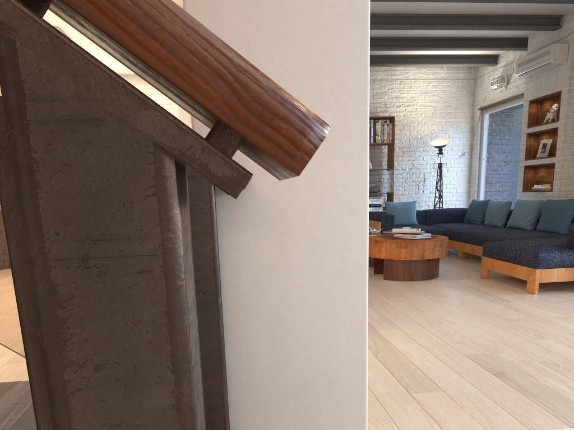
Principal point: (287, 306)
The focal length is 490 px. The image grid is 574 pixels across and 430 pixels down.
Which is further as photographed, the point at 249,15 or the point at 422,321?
the point at 422,321

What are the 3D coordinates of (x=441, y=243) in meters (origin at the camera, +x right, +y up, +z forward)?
(1.68, 0.68, 5.30)

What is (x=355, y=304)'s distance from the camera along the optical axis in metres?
1.35

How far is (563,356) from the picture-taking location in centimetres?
289

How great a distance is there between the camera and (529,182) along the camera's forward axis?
7091 millimetres

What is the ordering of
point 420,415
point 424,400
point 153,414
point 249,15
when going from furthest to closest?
point 424,400
point 420,415
point 249,15
point 153,414

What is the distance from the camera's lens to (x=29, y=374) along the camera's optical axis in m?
0.32

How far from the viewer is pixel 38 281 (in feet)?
0.93

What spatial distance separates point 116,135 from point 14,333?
0.50ft

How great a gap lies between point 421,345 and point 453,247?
4367mm

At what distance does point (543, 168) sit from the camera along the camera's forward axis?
22.6ft

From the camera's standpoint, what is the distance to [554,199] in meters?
6.45

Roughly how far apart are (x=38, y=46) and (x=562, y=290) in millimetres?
5196

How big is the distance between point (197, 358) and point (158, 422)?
0.06 metres

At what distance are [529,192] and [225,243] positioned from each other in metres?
6.90

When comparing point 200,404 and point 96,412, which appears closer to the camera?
point 96,412

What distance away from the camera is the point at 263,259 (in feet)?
4.24

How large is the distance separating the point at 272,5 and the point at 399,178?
810cm

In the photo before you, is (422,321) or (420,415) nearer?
(420,415)

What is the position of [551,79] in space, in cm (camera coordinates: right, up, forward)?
(344, 296, 636)

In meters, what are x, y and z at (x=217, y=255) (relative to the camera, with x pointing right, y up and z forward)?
(-0.17, 0.12, 1.18)

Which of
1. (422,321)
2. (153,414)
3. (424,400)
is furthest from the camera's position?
(422,321)

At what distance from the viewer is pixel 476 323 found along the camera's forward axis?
3.65 m
